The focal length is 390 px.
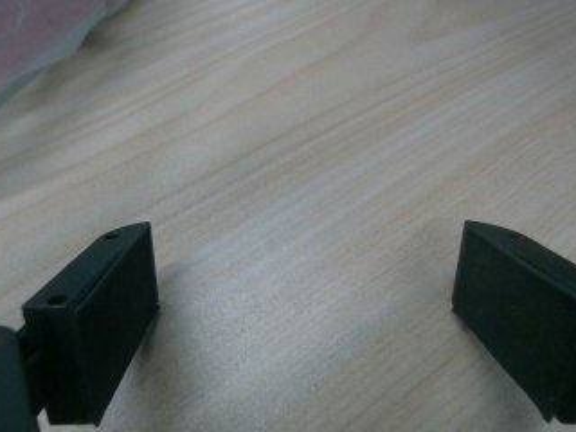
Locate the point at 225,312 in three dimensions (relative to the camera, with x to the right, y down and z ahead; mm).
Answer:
(-17, 26, 106)

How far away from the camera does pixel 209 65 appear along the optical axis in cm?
15.2

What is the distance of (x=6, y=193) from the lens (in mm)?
122

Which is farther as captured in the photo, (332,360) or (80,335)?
(332,360)

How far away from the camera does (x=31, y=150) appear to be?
0.13m

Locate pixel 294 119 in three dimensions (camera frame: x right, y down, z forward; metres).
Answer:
(0.002, -0.034, 0.140)

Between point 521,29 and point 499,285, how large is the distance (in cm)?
13.8

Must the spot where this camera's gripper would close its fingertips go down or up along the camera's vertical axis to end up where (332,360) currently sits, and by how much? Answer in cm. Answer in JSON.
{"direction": "down", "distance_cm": 3.0}

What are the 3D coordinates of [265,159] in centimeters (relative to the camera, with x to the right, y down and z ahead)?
(-0.8, -1.9, 13.1)

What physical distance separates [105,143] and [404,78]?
0.11 metres

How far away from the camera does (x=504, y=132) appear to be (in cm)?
13.9

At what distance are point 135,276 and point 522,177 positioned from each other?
122 millimetres

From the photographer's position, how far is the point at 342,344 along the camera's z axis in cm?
10.3

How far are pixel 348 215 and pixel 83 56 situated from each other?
4.86 inches

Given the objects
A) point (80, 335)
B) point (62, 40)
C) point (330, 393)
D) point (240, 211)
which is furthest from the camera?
point (62, 40)

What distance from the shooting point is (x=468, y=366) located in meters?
0.10

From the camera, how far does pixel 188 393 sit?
9.6 cm

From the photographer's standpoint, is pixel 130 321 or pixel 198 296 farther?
pixel 198 296

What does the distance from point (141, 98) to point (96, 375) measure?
107 millimetres

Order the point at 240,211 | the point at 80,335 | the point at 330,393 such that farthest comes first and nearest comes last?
the point at 240,211, the point at 330,393, the point at 80,335

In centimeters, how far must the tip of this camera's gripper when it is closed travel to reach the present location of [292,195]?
1.8

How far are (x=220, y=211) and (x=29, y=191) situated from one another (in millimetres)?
63

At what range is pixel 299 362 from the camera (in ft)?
0.33

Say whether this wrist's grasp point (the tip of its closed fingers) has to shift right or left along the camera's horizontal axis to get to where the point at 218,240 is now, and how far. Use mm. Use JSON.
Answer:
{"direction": "left", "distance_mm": 26}

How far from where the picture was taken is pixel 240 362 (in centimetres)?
10.0

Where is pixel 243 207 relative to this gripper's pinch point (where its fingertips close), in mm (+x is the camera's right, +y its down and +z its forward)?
(-19, -10, 8)

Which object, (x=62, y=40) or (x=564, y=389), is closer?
(x=564, y=389)
